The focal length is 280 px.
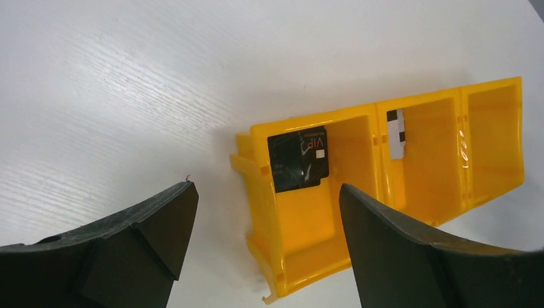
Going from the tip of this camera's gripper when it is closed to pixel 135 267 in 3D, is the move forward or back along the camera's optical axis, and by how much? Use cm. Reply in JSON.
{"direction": "back", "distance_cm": 6.3}

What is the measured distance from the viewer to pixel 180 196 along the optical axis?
0.124 m

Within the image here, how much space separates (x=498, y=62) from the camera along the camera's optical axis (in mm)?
443

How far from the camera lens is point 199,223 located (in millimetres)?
268

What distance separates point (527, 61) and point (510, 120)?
8.89 inches

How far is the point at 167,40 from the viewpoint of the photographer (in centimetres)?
24.3

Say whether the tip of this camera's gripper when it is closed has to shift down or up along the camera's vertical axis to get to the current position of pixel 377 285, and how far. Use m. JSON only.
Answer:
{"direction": "down", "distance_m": 0.026}

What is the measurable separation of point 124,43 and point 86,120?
0.071 metres

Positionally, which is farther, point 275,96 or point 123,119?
point 275,96

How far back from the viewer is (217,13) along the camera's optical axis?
0.259 meters

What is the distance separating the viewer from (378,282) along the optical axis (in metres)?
0.091

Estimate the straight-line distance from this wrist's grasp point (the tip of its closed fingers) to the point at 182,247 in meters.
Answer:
0.051

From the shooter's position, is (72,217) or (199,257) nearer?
(72,217)

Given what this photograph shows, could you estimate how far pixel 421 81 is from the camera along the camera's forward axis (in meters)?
0.376

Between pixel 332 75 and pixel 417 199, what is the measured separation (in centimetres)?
19.4

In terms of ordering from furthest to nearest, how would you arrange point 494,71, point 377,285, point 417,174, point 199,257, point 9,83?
point 494,71 > point 417,174 > point 199,257 > point 9,83 > point 377,285

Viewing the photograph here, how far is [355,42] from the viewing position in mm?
326

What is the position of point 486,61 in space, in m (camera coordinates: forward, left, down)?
(0.430, -0.330, -0.150)

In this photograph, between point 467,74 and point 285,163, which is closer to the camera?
point 285,163

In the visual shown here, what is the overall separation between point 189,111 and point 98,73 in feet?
0.253

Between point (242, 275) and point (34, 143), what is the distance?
0.217m

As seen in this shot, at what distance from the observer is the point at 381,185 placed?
0.851ft

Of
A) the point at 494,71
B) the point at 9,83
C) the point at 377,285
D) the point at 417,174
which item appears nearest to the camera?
the point at 377,285

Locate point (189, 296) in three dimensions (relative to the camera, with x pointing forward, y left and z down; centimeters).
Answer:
(27.0, 8.4, 13.5)

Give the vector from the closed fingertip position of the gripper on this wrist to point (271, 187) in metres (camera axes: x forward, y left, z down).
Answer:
(0.062, -0.002, 0.007)

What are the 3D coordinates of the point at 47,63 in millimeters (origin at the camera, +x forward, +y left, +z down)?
(210, 175, -72)
